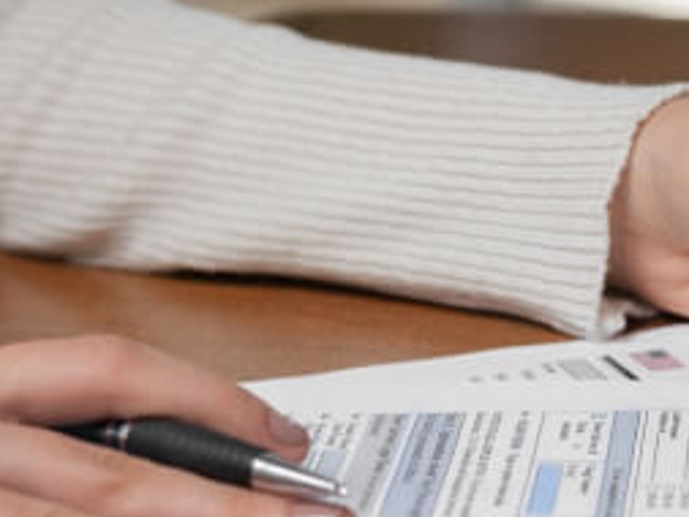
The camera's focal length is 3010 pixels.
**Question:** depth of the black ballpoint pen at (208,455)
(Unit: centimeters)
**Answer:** 69.3 centimetres.

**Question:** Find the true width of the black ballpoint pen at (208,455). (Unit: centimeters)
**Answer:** 1.0 centimetres.

